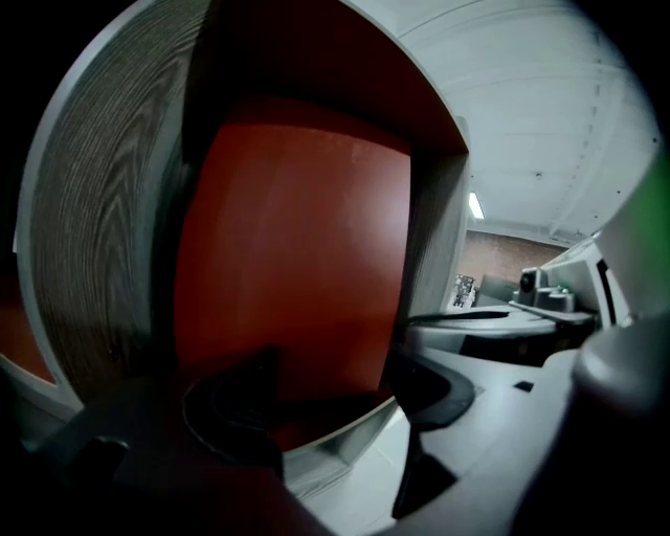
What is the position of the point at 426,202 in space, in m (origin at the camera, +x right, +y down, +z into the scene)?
(0.108, -0.077, 0.163)

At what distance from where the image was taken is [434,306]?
150mm

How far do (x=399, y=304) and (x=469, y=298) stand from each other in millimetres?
2032

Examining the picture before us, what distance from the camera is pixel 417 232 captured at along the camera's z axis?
171 mm

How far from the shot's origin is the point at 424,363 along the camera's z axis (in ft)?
0.192

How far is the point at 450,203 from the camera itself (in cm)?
14.1

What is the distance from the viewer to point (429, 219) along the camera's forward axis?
0.525 feet

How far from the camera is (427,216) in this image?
0.162 meters

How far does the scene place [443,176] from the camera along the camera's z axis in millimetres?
145

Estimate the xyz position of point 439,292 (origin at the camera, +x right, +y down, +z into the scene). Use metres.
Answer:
(0.111, 0.026, 0.149)

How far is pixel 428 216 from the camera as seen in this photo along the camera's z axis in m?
0.161

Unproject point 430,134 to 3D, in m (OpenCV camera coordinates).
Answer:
(0.098, -0.136, 0.117)

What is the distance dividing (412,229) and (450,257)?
0.055 metres

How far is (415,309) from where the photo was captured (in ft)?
0.548
